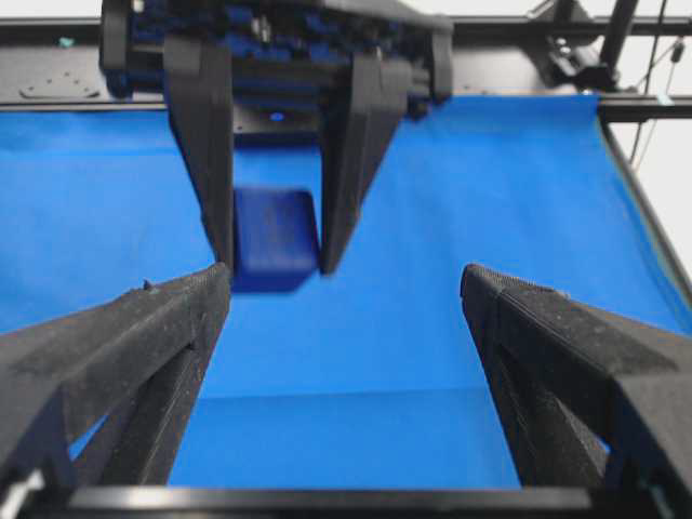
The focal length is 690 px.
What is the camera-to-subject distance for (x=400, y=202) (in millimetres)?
596

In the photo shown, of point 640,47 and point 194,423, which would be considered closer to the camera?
point 194,423

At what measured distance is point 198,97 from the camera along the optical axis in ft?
0.65

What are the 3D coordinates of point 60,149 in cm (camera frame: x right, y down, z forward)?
(-25.3, -9.7, 63.4)

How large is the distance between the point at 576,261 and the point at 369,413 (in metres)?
0.22

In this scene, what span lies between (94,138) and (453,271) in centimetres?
35.5

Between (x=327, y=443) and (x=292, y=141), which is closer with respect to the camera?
(x=327, y=443)

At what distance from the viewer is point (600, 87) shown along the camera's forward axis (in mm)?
737

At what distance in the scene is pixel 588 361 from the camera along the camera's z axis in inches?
3.59

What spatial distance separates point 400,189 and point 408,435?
0.24m

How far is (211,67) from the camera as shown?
19.9 cm

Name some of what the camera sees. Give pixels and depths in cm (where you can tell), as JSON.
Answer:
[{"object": "block", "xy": [276, 239]}, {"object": "black rail", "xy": [65, 105], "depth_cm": 67.2}]

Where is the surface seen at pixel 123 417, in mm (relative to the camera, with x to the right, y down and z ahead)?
(-38, 29, 123)

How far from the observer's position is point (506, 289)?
0.424ft

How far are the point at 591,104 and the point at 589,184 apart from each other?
3.83 inches

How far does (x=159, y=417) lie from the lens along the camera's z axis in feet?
0.41

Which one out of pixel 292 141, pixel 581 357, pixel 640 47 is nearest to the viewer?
pixel 581 357

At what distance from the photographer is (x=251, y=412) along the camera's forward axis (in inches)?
17.84
